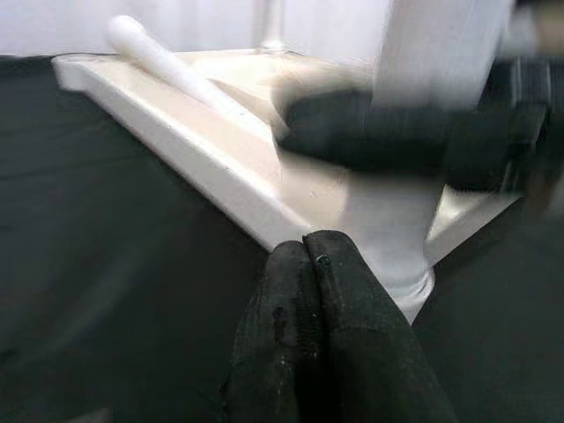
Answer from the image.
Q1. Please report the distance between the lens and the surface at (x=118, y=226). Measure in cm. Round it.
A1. 24cm

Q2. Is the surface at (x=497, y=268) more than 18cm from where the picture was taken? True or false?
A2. true

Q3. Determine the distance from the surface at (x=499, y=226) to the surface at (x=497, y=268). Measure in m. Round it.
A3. 0.06m

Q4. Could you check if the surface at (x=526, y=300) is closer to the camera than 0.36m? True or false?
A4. true

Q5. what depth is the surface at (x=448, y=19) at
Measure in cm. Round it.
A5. 10cm

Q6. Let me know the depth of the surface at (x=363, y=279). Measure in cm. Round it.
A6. 7cm

